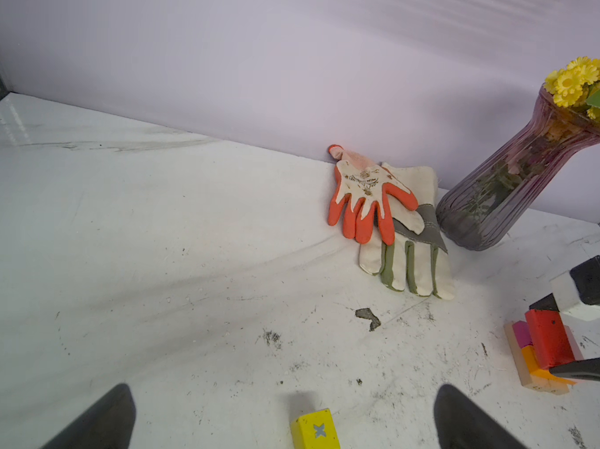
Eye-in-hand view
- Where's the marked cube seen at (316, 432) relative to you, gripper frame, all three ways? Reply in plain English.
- 0.026m to the right, 0.160m down and 0.089m forward from the fingertips.
